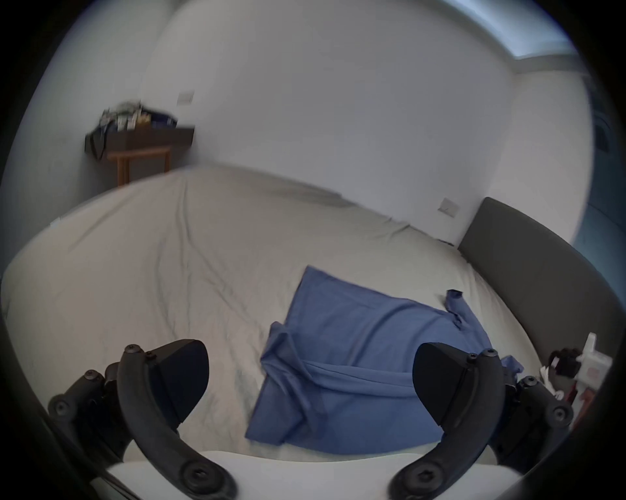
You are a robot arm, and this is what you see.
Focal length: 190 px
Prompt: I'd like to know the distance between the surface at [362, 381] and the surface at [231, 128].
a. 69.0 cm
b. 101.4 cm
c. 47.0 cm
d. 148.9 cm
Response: d. 148.9 cm

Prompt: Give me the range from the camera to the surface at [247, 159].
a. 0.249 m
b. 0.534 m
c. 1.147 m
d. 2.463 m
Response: c. 1.147 m

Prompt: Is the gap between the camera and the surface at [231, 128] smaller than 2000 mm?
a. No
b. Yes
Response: b. Yes

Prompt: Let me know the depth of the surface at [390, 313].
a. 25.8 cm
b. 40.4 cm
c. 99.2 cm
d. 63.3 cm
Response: b. 40.4 cm

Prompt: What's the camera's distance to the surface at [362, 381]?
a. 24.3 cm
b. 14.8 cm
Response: a. 24.3 cm

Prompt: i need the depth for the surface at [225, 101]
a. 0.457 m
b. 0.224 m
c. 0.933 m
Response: c. 0.933 m

